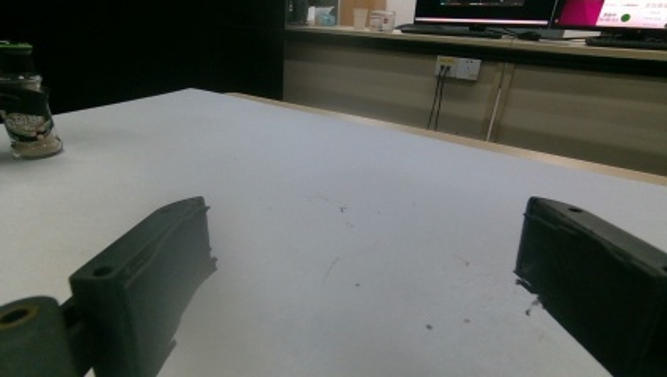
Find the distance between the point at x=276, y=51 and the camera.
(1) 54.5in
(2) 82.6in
1
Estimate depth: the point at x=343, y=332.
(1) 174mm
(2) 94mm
1
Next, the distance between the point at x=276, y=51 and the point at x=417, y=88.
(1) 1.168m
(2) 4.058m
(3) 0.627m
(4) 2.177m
3
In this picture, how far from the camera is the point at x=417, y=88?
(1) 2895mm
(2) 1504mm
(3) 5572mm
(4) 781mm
2
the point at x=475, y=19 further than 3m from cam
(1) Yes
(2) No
2
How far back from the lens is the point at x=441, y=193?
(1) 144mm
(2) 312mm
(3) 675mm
2
